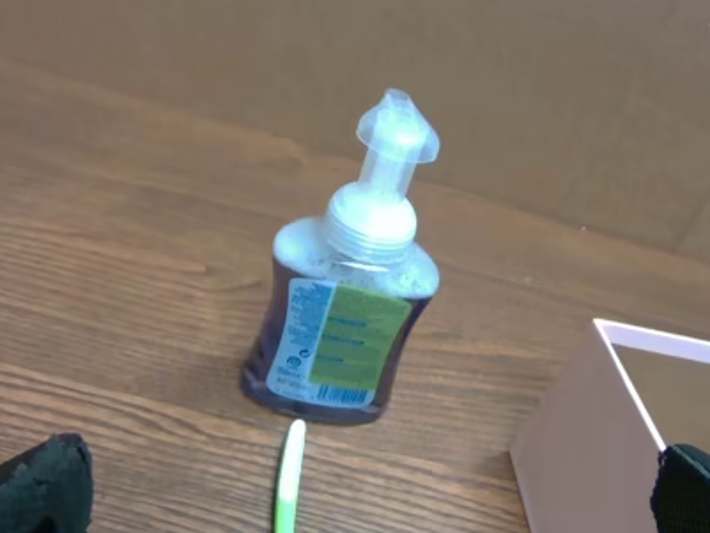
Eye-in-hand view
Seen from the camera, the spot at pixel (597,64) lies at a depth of 0.54m.
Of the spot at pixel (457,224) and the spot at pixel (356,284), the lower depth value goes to the spot at pixel (356,284).
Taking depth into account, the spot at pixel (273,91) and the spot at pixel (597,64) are 0.32m apart.
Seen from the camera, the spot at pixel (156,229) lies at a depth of 0.42m.
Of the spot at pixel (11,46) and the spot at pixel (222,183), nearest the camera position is the spot at pixel (222,183).
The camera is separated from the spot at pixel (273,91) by 0.58m.
